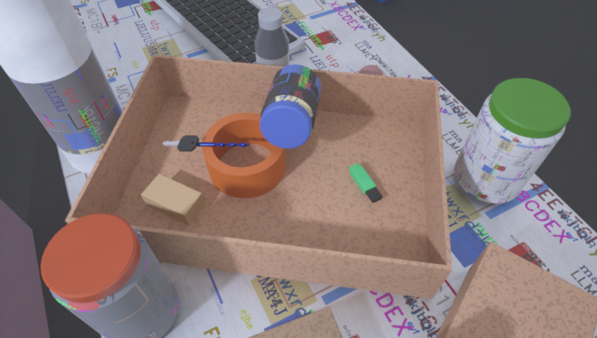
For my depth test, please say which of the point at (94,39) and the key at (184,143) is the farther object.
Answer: The point at (94,39)
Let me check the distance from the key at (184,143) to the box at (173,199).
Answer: 6.9 centimeters
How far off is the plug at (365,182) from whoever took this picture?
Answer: 53.1 centimeters
